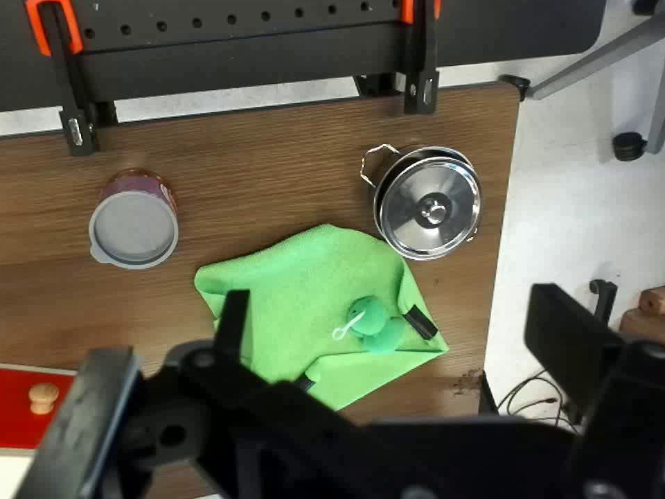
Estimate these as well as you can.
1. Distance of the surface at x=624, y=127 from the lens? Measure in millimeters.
1409
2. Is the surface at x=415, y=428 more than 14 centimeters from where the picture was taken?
No
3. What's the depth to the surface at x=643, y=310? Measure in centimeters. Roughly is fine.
165
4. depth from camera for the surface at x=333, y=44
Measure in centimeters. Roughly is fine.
41
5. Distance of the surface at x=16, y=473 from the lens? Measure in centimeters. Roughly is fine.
39
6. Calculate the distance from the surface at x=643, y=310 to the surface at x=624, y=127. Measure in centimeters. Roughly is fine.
61
